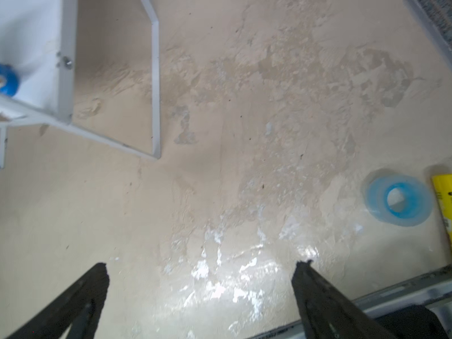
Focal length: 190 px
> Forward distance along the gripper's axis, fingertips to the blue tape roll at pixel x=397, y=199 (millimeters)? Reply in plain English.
In the gripper's forward direction, the gap from the tips to the blue tape roll at pixel x=397, y=199 measures 107 mm.
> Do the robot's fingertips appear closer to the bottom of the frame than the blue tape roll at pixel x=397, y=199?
Yes.
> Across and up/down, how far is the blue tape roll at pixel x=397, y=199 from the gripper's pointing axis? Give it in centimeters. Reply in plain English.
In gripper coordinates, pointing the fingers straight at the blue tape roll at pixel x=397, y=199 calls for a shift of 21.7 cm right and 3.6 cm down.
